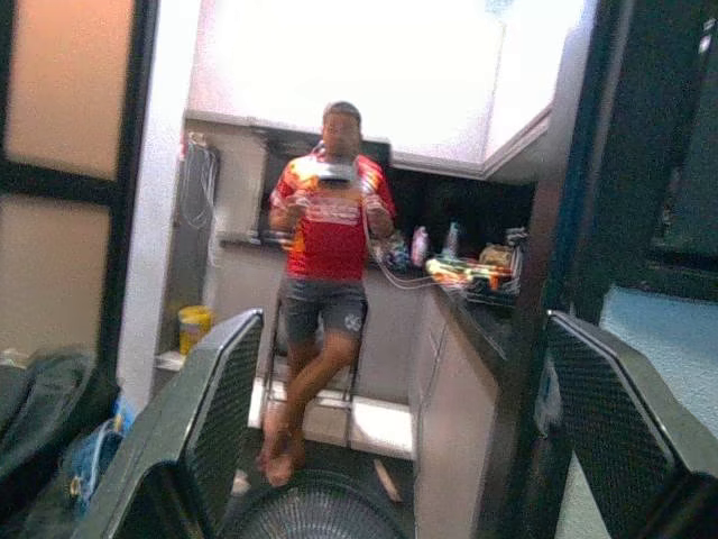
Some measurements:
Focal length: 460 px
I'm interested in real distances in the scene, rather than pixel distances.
I want to know how far the spot at pixel [633, 468] is from the spot at pixel [595, 177]. Answer in a sentence.
=> The straight-line distance between the spot at pixel [633, 468] and the spot at pixel [595, 177] is 289 millimetres.
What's the straight distance from the spot at pixel [574, 310] over to the spot at pixel [668, 263]? Answer in a sentence.
=> The spot at pixel [668, 263] lies at a distance from the spot at pixel [574, 310] of about 70 millimetres.
Which one is deeper in the image, the spot at pixel [646, 189] or the spot at pixel [633, 468]? Answer in a sentence.
=> Depth comparison of the spot at pixel [633, 468] and the spot at pixel [646, 189]: the farther is the spot at pixel [646, 189].
